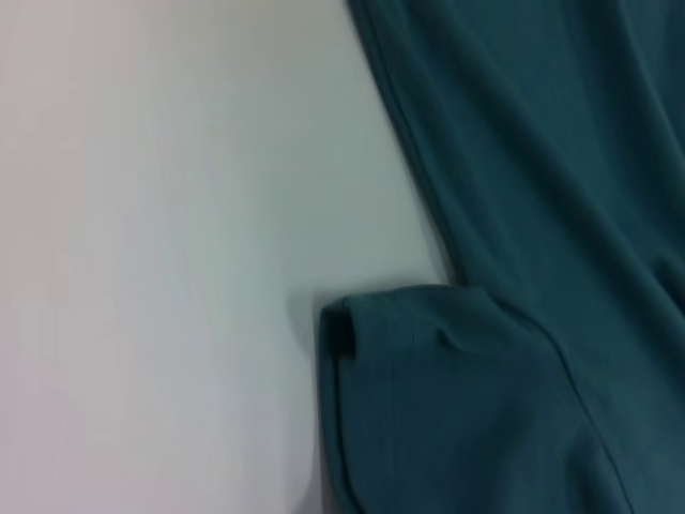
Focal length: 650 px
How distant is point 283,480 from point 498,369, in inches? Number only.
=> 3.4
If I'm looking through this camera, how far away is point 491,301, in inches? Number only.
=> 9.1
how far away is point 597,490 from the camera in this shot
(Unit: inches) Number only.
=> 9.3
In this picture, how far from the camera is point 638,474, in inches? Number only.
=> 10.0
